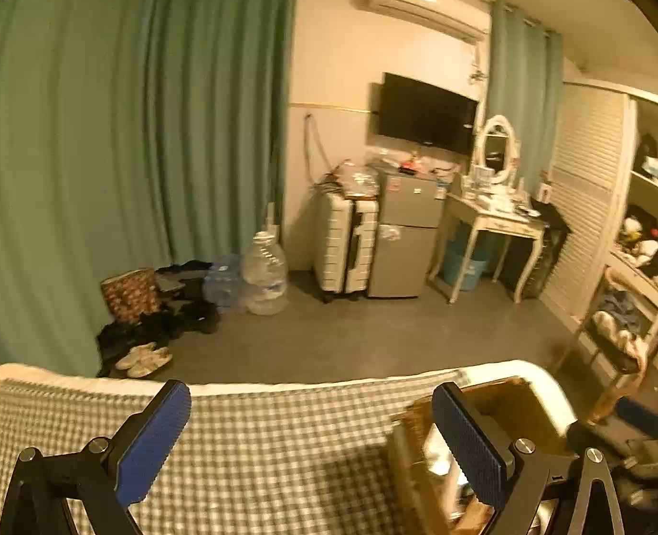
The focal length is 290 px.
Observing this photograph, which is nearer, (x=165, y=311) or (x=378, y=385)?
(x=378, y=385)

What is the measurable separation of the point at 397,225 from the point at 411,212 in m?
0.113

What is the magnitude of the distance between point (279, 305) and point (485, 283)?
1.644 m

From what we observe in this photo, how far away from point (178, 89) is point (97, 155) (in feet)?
2.273

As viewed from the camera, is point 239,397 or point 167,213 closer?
point 239,397

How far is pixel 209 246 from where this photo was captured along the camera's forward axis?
6.285 ft

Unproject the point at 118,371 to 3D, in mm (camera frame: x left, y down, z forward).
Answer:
(986, 464, 1042)

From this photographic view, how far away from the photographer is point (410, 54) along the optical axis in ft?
4.768

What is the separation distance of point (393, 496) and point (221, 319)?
4.482ft

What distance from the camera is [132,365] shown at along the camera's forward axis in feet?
3.473

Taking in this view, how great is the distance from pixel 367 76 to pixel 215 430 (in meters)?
1.892

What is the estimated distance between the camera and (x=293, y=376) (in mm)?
1228

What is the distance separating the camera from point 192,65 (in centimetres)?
128.4

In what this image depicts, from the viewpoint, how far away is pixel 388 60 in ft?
4.832

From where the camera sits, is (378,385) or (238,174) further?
(238,174)

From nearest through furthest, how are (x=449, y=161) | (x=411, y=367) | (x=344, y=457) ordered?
(x=344, y=457) → (x=411, y=367) → (x=449, y=161)

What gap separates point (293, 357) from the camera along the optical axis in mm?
1327

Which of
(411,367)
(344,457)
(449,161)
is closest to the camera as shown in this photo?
(344,457)

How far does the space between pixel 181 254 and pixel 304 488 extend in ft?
6.206

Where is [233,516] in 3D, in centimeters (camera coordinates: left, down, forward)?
(12.9, 34.2, 27.7)

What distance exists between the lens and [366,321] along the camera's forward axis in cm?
162.3

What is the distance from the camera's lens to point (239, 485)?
1.060 ft

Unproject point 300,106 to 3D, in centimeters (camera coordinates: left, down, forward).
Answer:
(16.1, -98.3, 158.2)
